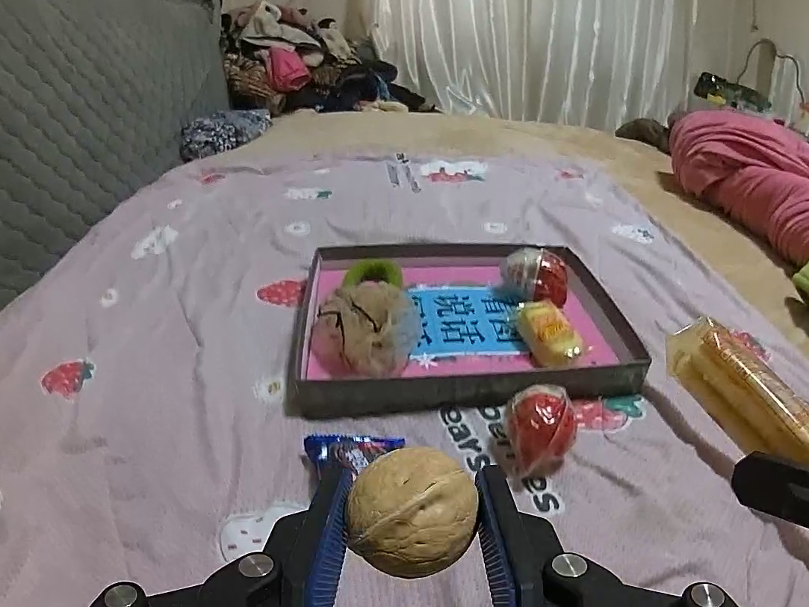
**Question:** Which way must the blue packet move to reach the red wrapped ball, left or right?
A. right
B. left
**Answer:** A.

**Question:** To reach the blue packet, does the yellow cracker pack need to go left or right, judging by the image?
A. left
B. right
**Answer:** A.

**Question:** Is the blue packet at a smaller or larger distance from the camera than the yellow cracker pack? Select closer or farther.
A. farther
B. closer
**Answer:** A.

**Question:** To get to the red wrapped ball in this view, which way must the walnut slide, left or right?
A. right
B. left
**Answer:** A.

